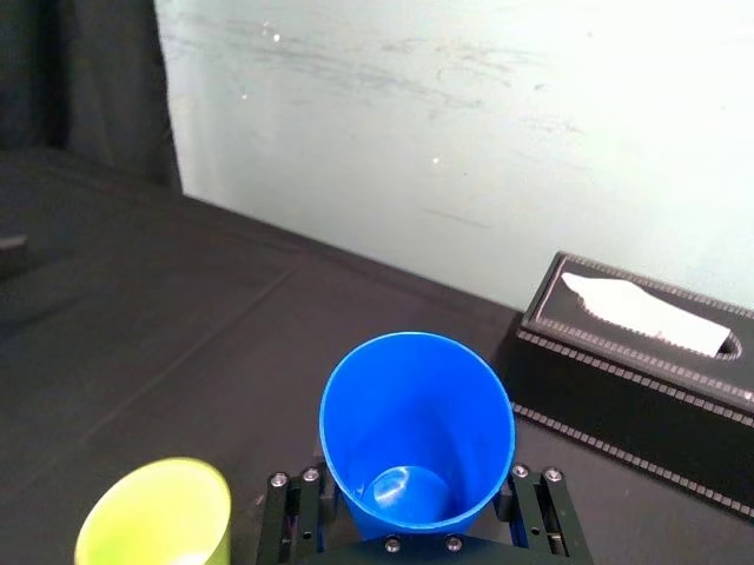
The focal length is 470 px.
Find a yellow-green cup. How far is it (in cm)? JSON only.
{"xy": [154, 518], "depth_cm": 24.1}
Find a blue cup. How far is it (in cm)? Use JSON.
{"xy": [418, 437], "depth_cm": 18.7}
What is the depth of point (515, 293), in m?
0.798
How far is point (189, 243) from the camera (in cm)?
57.0
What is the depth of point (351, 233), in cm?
90.9
